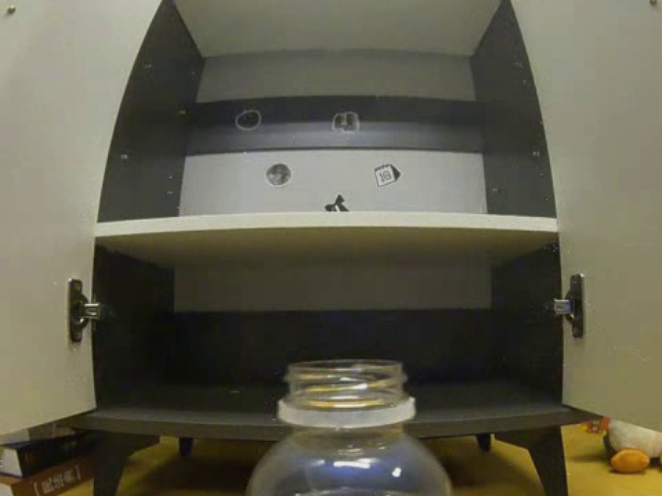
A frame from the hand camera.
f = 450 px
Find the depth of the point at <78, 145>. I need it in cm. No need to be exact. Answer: 34
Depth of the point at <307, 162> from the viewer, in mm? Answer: 666
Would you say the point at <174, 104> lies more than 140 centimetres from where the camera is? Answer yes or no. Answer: No.
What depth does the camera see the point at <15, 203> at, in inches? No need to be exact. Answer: 10
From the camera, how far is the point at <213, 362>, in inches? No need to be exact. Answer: 24
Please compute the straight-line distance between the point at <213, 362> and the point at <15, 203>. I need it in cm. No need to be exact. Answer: 42
